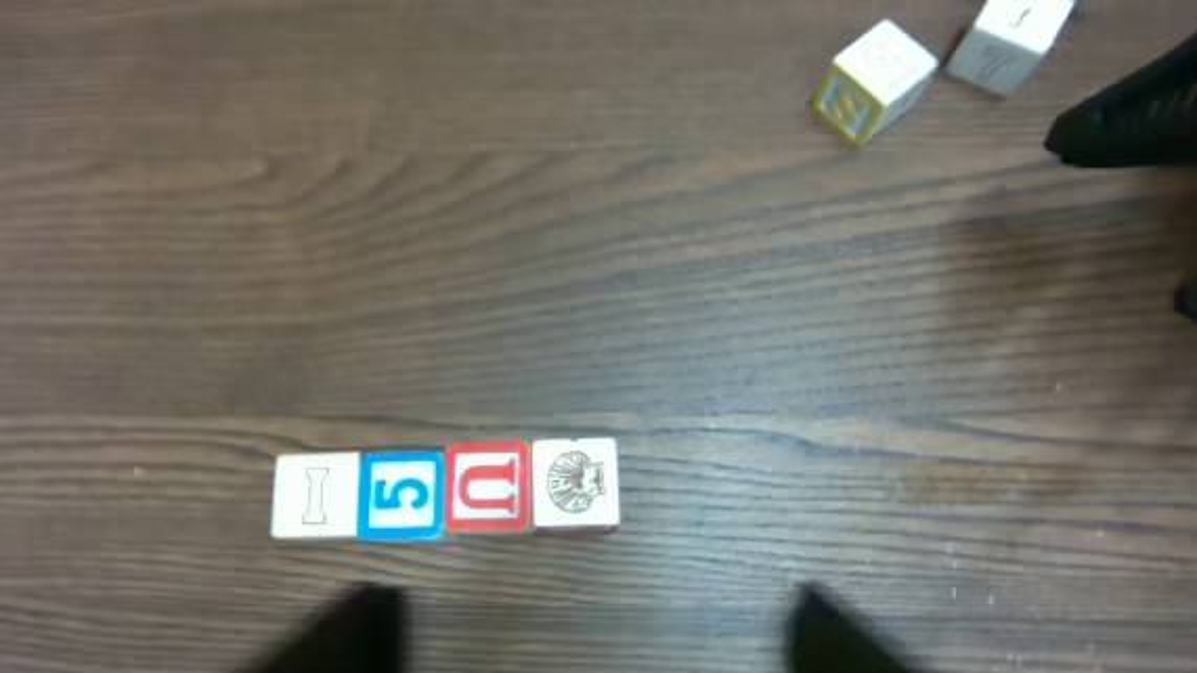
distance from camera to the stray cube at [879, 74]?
About 27.1cm.
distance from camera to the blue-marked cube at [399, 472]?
About 23.8cm.
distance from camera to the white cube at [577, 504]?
About 23.2cm.
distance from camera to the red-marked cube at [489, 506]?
About 23.3cm.
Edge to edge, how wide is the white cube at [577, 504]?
Roughly 2.9cm.
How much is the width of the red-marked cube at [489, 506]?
Around 2.8cm across.
